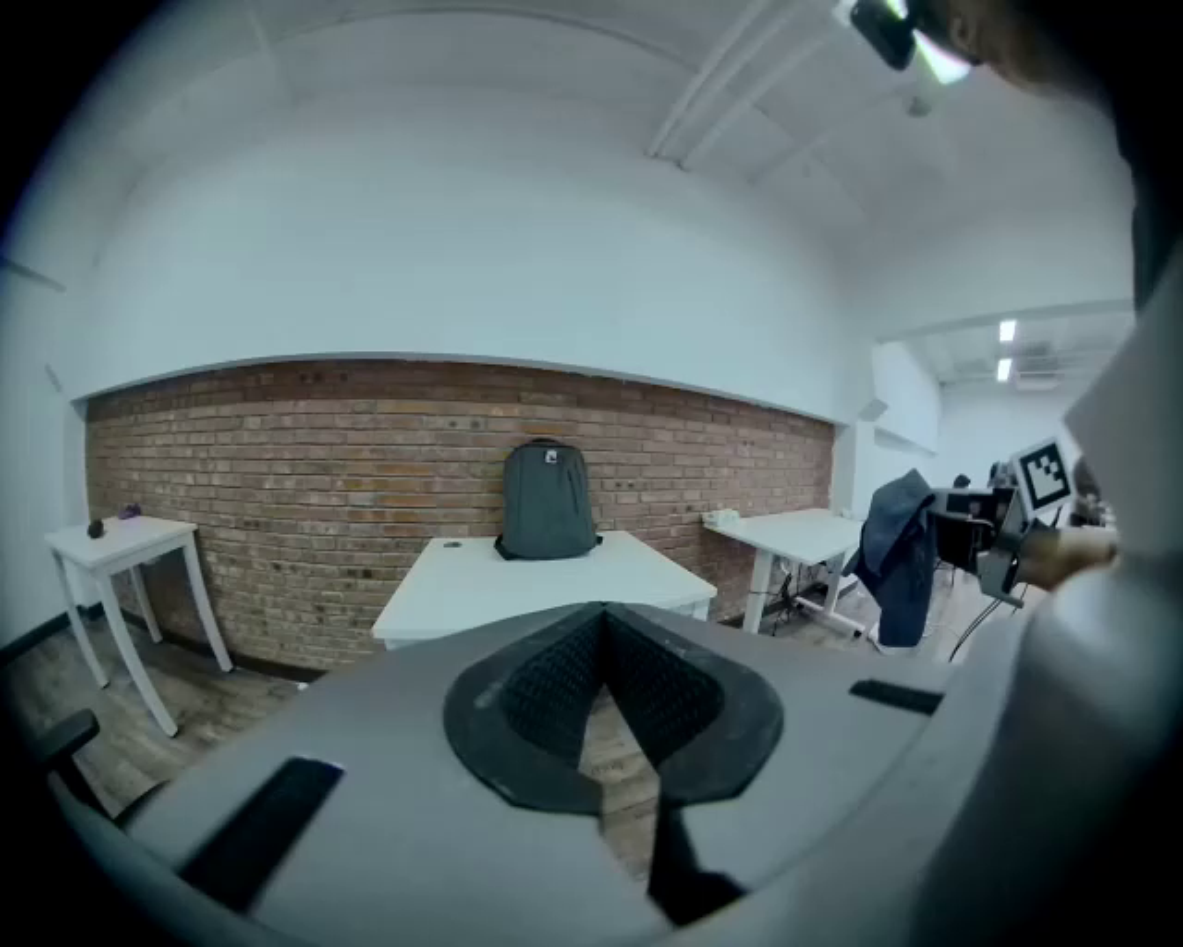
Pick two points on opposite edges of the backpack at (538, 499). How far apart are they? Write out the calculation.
True size ~ 27.1 cm
Edge pixels: (505, 499), (588, 499)
Apparent size = 588 - 505 = 83 px
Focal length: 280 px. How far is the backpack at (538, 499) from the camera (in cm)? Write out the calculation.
Depth = focal length * true size / apparent size = 280 * 27.1 / 83 = 91.4 cm
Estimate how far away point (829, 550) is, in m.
0.90
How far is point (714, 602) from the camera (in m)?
1.47
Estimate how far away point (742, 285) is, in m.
1.20
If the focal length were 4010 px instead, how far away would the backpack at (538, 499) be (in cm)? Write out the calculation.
Depth = focal length * true size / apparent size = 4010 * 27.1 / 83 = 1309.3 cm
